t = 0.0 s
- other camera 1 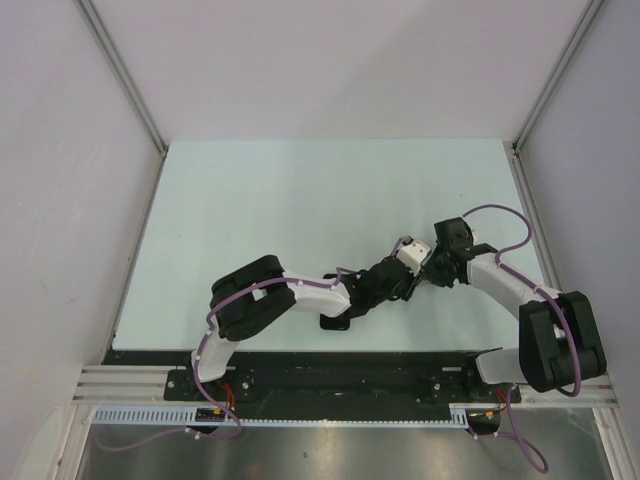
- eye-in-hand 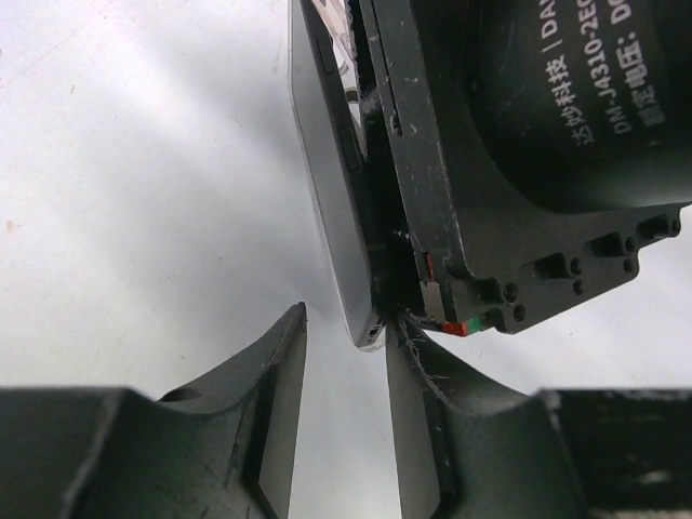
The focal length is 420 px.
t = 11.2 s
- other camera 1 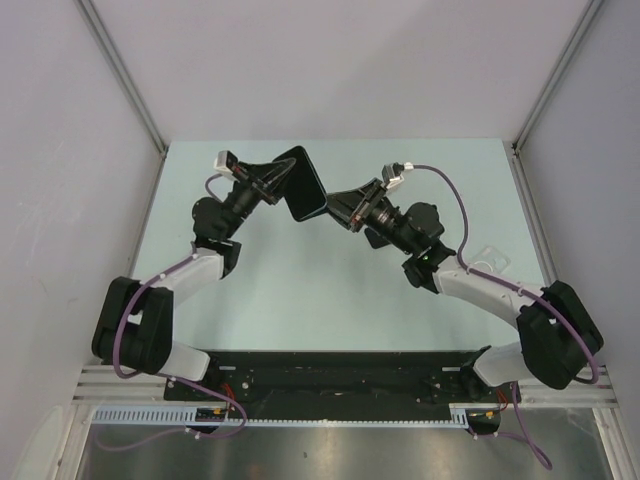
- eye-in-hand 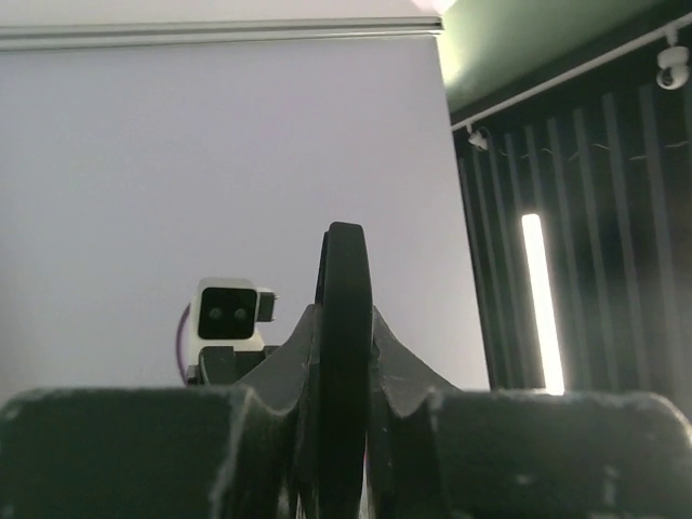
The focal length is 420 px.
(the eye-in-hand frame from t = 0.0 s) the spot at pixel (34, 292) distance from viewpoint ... 19.0 cm.
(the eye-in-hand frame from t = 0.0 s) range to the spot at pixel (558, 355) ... 20.3 cm.
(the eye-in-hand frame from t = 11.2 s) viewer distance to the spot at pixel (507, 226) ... 250.7 cm.
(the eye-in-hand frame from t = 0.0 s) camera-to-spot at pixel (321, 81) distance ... 13.0 cm.
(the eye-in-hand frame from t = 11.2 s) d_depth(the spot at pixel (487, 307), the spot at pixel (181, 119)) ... 204.3 cm.
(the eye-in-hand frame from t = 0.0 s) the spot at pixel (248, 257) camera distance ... 20.4 cm.
